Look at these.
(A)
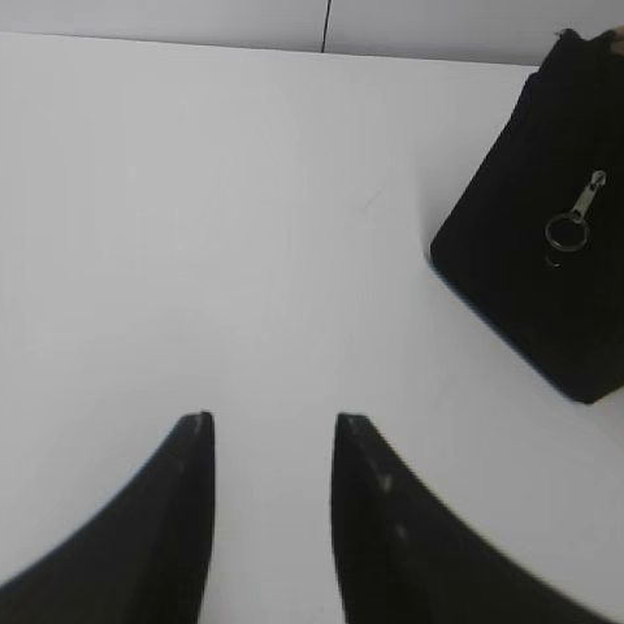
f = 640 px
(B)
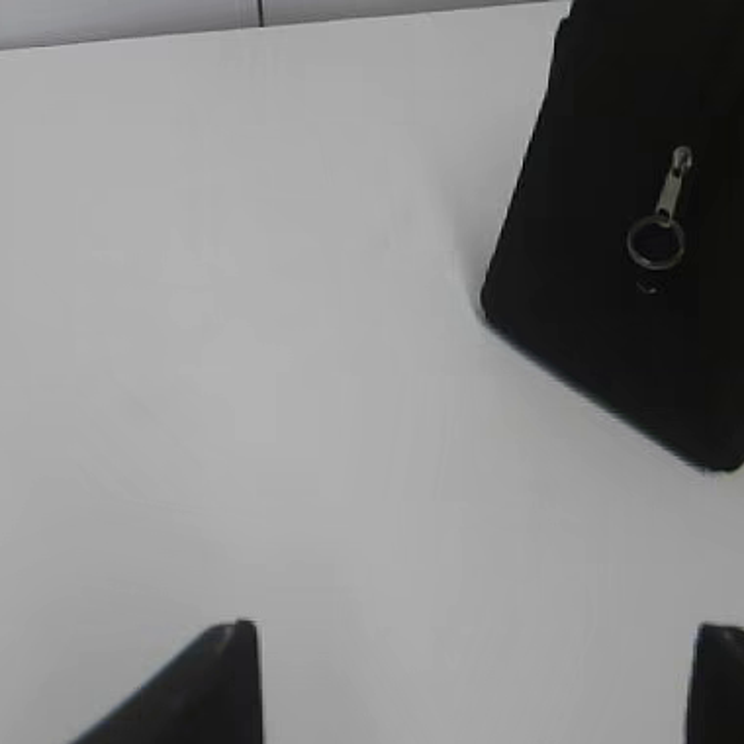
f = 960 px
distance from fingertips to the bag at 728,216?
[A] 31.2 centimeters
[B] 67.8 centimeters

[A] 31.2 centimeters

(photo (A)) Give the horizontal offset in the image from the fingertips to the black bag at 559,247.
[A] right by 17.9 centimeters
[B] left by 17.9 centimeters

[A] right by 17.9 centimeters

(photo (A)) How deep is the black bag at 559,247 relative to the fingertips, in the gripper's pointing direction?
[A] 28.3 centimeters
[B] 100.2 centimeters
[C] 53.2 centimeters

[A] 28.3 centimeters

